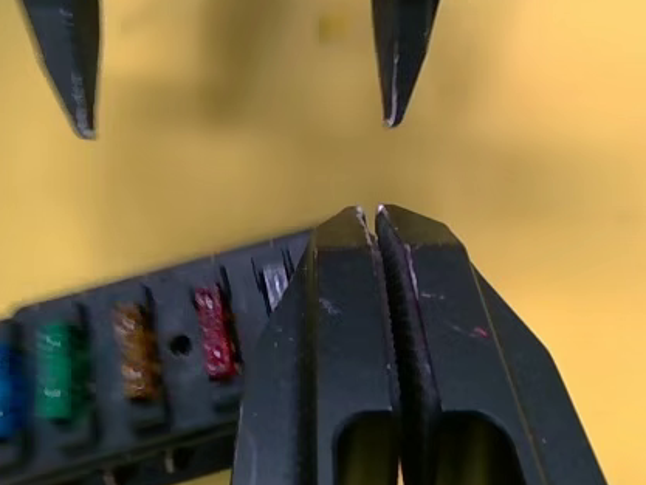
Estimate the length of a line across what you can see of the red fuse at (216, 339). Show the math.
True size ≈ 2.0 cm
Opposite edges: (209, 287), (223, 380)
Size in pixels = √((223 - 209)² + (380 - 287)²) = 94 px
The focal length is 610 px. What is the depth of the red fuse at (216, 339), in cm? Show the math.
Distance from the camera = focal length × true size / size in pixels = 610 × 2.0 / 94 = 13.0 cm
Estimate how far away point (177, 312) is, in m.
0.13
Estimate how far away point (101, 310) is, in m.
0.13
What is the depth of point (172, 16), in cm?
19.4
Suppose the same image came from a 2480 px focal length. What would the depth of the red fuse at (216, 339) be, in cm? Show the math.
Distance from the camera = focal length × true size / size in pixels = 2480 × 2.0 / 94 = 52.8 cm
